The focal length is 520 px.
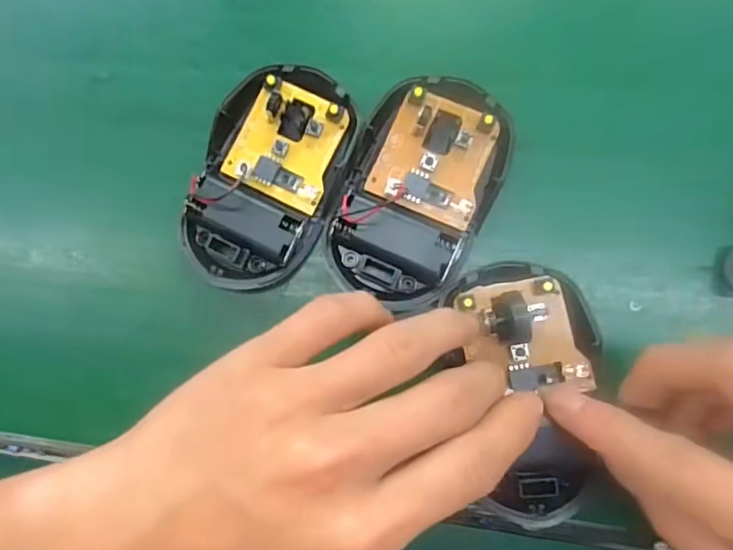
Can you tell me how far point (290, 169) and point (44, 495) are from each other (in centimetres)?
14.9

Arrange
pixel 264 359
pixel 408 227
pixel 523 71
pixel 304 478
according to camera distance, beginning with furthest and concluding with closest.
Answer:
pixel 523 71
pixel 408 227
pixel 264 359
pixel 304 478

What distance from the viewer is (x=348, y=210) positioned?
0.212 meters

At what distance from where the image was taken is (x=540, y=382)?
8.23 inches

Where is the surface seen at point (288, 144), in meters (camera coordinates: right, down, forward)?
(-0.034, -0.055, 0.221)

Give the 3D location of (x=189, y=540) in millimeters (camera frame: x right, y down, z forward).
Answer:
(-50, 75, 140)

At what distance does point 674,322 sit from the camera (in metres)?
0.219

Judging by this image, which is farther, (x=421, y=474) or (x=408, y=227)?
(x=408, y=227)

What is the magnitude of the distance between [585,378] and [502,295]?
1.70 inches

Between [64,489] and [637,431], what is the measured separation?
0.594 feet

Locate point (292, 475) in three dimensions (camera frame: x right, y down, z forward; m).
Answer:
(-0.020, 0.054, 0.136)

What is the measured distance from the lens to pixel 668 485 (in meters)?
0.164

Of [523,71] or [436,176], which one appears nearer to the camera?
[436,176]

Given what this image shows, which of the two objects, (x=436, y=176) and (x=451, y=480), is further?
(x=436, y=176)

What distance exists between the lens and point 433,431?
15.4cm

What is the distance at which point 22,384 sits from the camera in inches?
30.64

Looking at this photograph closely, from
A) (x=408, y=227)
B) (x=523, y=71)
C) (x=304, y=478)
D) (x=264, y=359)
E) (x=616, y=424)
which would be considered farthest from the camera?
(x=523, y=71)

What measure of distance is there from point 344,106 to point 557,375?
5.45 inches

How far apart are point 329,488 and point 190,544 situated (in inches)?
1.72

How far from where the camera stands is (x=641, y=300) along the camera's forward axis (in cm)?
22.0

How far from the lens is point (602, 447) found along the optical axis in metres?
0.181

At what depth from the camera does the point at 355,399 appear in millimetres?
153
